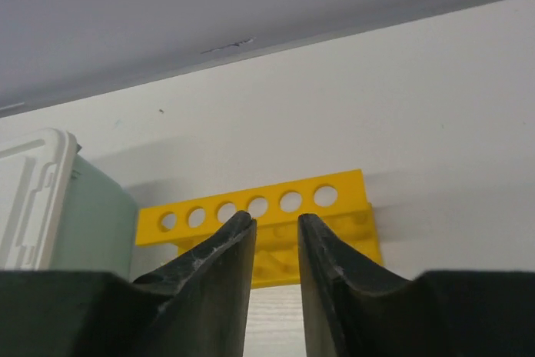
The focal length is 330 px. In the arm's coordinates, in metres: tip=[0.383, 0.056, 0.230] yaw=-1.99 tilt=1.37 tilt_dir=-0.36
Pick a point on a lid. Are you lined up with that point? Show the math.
Lid: pixel (14, 174)
Going straight down, the gripper lands at: (341, 294)
Gap right in the image: about -0.294 m
Gap up in the image: about 0.103 m
Image right, in the arm's axes = (cos(yaw), sin(yaw)) = (cos(-1.99), sin(-1.99)) = (-0.407, -0.913)
Image up, in the arm's axes = (-sin(yaw), cos(yaw)) = (0.913, -0.407)
Move = gap right * image right + gap up * image up = -0.294 * (-0.407, -0.913) + 0.103 * (0.913, -0.407) = (0.214, 0.227) m
Target = tip + move = (0.383, 0.056) + (0.214, 0.227) = (0.597, 0.283) m
Length of the move = sqrt(0.214^2 + 0.227^2) = 0.312 m
Lined up (within 0.02 m)? 0.312 >= 0.02, so no
